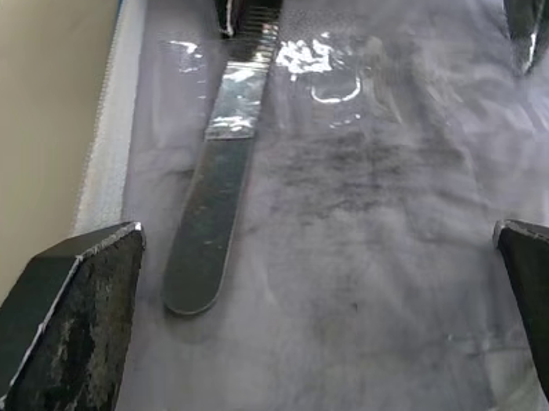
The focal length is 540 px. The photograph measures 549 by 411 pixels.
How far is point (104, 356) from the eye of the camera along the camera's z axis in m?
0.079

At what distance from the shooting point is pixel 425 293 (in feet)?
0.321

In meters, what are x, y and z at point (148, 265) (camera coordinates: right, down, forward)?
(-0.024, 0.011, 0.101)

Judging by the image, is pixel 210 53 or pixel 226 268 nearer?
pixel 226 268

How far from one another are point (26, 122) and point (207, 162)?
0.041 metres

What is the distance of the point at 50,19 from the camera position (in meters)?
0.133

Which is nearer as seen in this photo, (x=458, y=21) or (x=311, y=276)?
(x=311, y=276)

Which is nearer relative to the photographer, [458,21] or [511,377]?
[511,377]

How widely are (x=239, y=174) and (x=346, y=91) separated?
0.032 m

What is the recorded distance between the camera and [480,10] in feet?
0.437

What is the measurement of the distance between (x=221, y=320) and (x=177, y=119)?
0.149 ft

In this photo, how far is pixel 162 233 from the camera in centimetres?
10.3

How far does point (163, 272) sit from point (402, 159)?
0.052 m

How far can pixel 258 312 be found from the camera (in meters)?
0.096

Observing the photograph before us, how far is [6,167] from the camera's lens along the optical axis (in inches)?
4.37

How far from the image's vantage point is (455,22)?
0.132 meters

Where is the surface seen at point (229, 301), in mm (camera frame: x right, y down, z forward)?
(-8, 17, 97)

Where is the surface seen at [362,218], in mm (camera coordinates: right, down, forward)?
(17, 3, 104)

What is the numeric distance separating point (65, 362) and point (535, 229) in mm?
73

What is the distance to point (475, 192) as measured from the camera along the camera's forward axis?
0.107 meters

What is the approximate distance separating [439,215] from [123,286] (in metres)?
0.059
